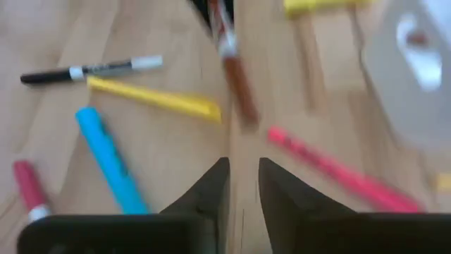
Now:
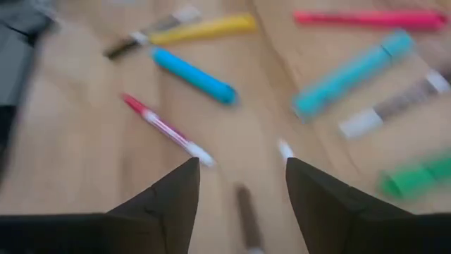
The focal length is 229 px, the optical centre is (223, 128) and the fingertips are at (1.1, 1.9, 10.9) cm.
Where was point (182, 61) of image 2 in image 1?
[107, 139]
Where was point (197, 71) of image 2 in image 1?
[118, 167]
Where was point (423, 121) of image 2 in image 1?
out of view
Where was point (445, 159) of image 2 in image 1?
out of view
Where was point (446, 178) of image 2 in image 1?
out of view
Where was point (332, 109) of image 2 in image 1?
out of view
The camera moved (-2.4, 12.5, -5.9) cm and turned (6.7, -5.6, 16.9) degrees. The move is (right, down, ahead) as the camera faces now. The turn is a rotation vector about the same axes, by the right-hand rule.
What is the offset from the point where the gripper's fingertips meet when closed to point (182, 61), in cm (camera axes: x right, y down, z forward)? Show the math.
Match in image 1: (107, 139)
Lens distortion: small
Corrected for the turn = (107, 139) rotated by (-6.7, 5.6, -16.9) degrees = (143, 194)
Disparity in y = 194 - 61 = 133 px
Pixels from centre = 194 - 128 = 66 px
Depth = (focal length * move down - pixels from centre * move ahead) / disparity = (229 * 12.5 - 66 * (-5.9)) / 133 = (2862.5 - (-389.4)) / 133 = 3251.9 / 133 = 24.5 cm
Right of the camera = (x - centre x) * depth / focal length = (182 - 223) * 24.5 / 229 = -4.4 cm
Down from the camera = (y - centre y) * depth / focal length = (61 - 128) * 24.5 / 229 = -7.2 cm
Offset = (right, down, depth) - fingertips = (-4.4, -7.2, 24.5) - (1.1, 1.9, 10.9) = (-5.5, -9.1, 13.6) cm
Would the fingertips close on that exact spot? no
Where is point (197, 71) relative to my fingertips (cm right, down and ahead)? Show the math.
Match in image 1: (118, 167)
Lens distortion: small
Corrected for the turn = (118, 167) rotated by (-6.7, 5.6, -16.9) degrees = (160, 219)
Disparity in y = 219 - 71 = 148 px
Pixels from centre = 219 - 128 = 91 px
Depth = (focal length * move down - pixels from centre * move ahead) / disparity = (229 * 12.5 - 91 * (-5.9)) / 148 = (2862.5 - (-536.9)) / 148 = 3399.4 / 148 = 23.0 cm
Right of the camera = (x - centre x) * depth / focal length = (197 - 223) * 23.0 / 229 = -2.6 cm
Down from the camera = (y - centre y) * depth / focal length = (71 - 128) * 23.0 / 229 = -5.7 cm
Offset = (right, down, depth) - fingertips = (-2.6, -5.7, 23.0) - (1.1, 1.9, 10.9) = (-3.7, -7.6, 12.1) cm
Would the fingertips close on that exact spot? no
